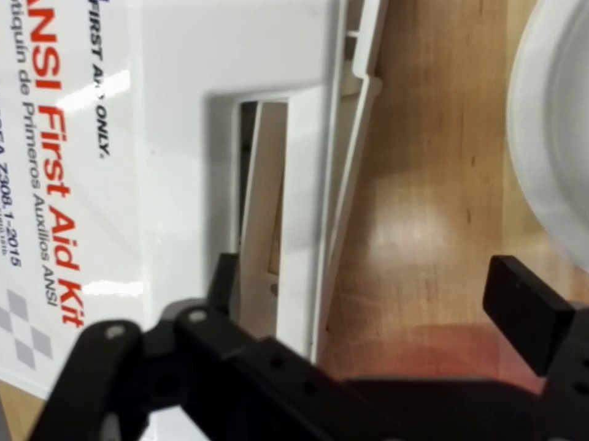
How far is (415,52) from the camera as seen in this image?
189 mm

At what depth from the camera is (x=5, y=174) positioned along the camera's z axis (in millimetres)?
210

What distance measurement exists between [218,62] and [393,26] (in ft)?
0.258

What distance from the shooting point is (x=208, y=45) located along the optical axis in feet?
0.522

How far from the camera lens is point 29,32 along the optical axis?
0.183 meters

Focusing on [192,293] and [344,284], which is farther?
[344,284]

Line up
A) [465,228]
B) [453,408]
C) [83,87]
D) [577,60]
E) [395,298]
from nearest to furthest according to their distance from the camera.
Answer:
1. [453,408]
2. [577,60]
3. [83,87]
4. [465,228]
5. [395,298]

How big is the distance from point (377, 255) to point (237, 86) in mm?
106

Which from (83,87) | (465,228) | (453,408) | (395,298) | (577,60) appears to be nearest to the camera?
(453,408)

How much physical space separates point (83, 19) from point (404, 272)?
17.3 centimetres

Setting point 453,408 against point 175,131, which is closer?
point 453,408

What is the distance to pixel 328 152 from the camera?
0.166m

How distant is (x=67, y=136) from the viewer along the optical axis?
0.188m

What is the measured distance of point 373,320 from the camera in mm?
228

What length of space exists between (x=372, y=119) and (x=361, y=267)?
0.072 metres

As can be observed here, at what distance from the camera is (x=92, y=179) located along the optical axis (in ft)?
0.617

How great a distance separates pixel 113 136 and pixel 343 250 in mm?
118

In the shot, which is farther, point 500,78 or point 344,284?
point 344,284

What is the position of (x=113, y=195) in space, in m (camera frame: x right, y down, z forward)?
(-0.076, -0.010, 0.186)

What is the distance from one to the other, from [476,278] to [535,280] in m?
0.067

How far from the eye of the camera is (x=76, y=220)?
19.7 cm

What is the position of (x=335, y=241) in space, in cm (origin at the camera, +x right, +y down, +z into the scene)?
(1.6, 0.8, 18.1)

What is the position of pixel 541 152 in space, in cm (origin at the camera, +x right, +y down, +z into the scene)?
(8.6, -2.4, 15.9)
